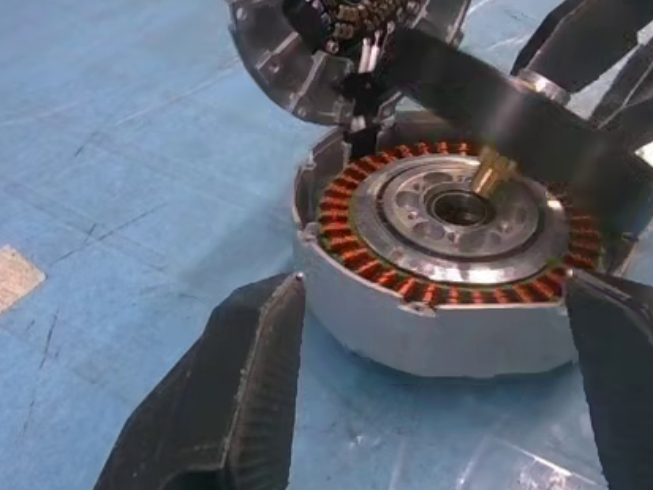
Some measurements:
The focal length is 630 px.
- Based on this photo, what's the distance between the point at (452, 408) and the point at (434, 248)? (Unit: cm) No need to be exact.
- ~4 centimetres.
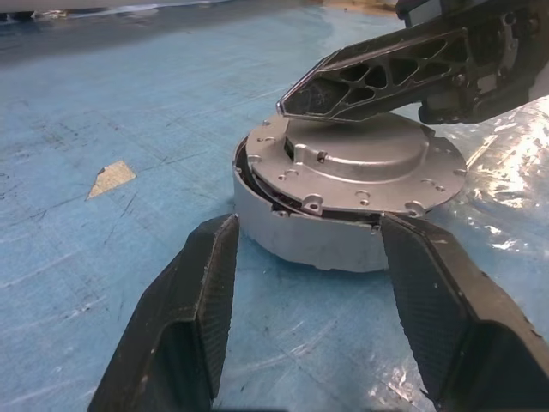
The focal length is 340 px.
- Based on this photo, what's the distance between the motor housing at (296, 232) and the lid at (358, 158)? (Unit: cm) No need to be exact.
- ~4 centimetres.
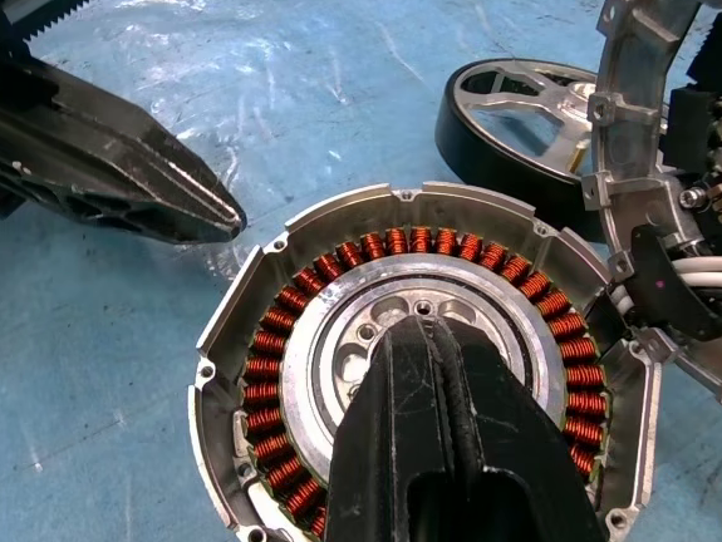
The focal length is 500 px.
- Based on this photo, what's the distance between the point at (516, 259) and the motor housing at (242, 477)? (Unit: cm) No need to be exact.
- ~8 centimetres.
